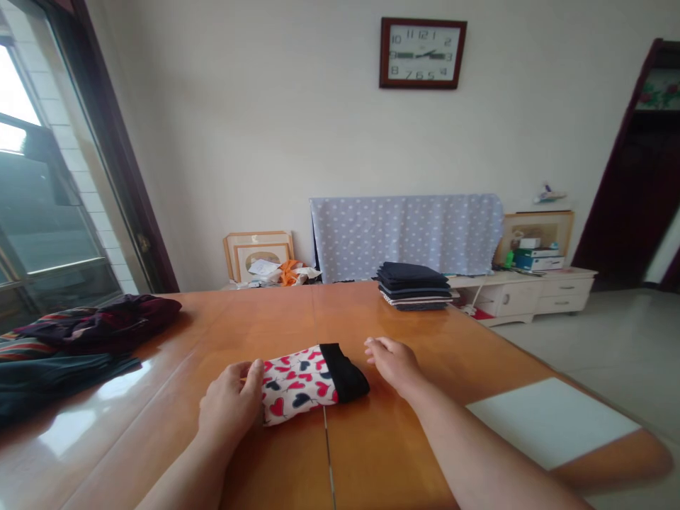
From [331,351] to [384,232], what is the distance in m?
1.247

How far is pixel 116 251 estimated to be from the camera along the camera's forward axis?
134.9 cm

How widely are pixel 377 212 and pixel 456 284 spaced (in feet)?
2.875

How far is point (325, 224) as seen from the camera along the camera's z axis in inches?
55.75

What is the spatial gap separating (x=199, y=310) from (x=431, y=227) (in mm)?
1494

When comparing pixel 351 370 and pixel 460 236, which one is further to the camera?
pixel 460 236

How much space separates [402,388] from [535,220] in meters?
2.577

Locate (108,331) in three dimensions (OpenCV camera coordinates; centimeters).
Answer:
(-57.5, 25.2, 52.3)

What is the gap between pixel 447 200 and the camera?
5.124 feet

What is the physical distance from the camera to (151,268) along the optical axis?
1.370m

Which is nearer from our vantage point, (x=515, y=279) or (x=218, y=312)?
(x=218, y=312)

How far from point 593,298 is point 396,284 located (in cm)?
240.2

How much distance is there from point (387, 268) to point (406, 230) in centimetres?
91.5

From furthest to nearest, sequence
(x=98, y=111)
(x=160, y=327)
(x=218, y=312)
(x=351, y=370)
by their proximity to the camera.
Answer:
(x=98, y=111) → (x=218, y=312) → (x=160, y=327) → (x=351, y=370)

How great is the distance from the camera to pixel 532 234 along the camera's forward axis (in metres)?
2.141

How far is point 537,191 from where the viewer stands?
6.249 ft

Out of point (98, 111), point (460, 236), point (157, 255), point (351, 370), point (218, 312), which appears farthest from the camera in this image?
point (460, 236)

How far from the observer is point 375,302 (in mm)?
807

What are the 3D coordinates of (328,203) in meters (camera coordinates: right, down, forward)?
(-0.072, -0.416, 1.396)

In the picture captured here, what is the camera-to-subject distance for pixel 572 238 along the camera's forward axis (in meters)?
2.222

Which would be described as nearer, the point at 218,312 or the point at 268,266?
the point at 218,312

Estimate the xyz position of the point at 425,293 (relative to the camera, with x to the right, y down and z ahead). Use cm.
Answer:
(25.5, 15.4, 69.2)

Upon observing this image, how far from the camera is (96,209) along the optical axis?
4.170 feet
